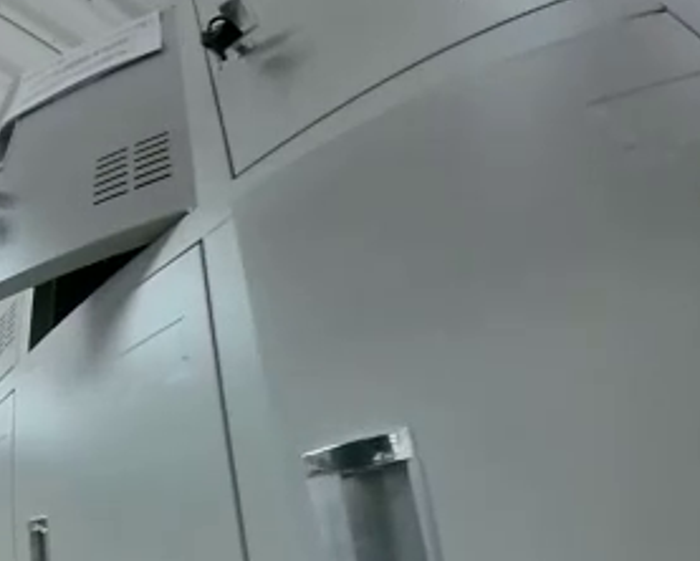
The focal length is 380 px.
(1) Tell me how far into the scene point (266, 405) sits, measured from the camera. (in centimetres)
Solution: It's 16.7cm away.
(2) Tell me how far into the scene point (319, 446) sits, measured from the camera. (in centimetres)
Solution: It's 14.9cm away.
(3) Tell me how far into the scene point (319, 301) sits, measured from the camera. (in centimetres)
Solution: It's 17.9cm away.
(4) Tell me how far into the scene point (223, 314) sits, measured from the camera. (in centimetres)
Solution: It's 20.0cm away.
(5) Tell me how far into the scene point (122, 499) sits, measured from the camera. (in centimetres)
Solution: It's 17.7cm away.
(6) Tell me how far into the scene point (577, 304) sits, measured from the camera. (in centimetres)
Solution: It's 13.7cm away.
